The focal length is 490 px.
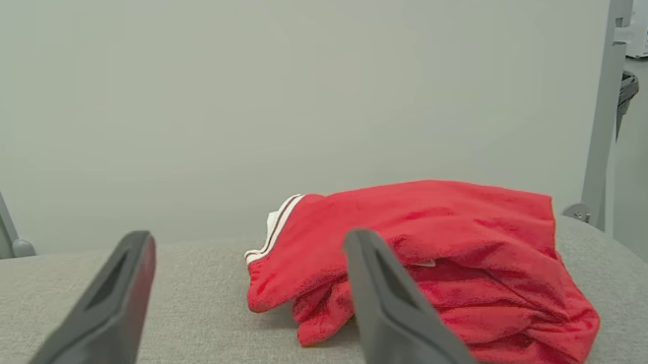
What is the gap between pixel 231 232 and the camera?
0.781 m

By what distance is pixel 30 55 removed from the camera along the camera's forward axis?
2.189 feet

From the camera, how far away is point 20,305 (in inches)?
15.08

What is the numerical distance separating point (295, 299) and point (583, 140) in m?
0.551

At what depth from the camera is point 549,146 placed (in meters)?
0.733

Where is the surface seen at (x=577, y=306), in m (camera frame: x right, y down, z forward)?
(0.150, 0.075, 0.317)

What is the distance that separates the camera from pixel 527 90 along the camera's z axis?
701 mm

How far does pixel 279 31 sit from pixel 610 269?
46.2cm

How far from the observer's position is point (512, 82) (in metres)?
0.697

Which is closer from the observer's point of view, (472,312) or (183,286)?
(472,312)

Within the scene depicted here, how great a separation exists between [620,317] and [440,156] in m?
0.396

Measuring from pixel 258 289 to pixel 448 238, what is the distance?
0.128 meters

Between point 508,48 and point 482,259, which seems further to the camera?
point 508,48

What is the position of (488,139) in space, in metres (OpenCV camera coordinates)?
(0.223, -0.058, 0.726)

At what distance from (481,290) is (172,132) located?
53.4 centimetres

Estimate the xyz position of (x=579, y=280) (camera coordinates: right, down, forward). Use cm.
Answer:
(19.3, 7.7, 40.7)

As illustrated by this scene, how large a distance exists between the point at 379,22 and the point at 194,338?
0.488 meters

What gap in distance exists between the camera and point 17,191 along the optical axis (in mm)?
751

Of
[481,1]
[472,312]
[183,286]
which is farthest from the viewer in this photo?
[481,1]

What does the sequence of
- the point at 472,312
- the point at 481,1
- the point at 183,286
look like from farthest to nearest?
the point at 481,1 > the point at 183,286 > the point at 472,312

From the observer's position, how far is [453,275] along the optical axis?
32.5 centimetres

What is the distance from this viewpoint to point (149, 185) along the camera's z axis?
0.750 metres
